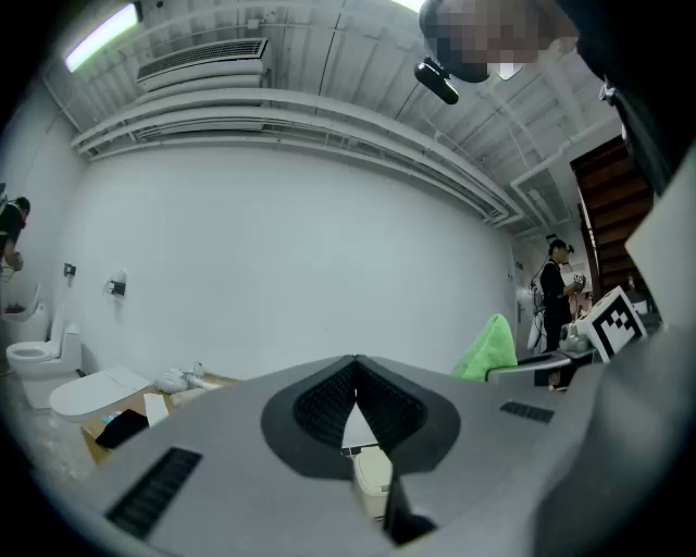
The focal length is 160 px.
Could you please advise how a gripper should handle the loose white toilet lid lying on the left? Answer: Grip it firmly by its edge and move it slowly so it doesn't get scratched or dropped.
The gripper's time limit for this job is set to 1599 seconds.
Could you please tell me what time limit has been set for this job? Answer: 1599 seconds.
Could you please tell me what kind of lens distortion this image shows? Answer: Strong fisheye distortion with dark corners.
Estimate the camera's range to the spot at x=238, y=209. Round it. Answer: 1.1 m.
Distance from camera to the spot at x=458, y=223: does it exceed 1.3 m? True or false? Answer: True.
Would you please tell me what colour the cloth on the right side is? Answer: The cloth is bright green.
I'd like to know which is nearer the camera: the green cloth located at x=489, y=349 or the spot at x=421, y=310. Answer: The green cloth located at x=489, y=349.
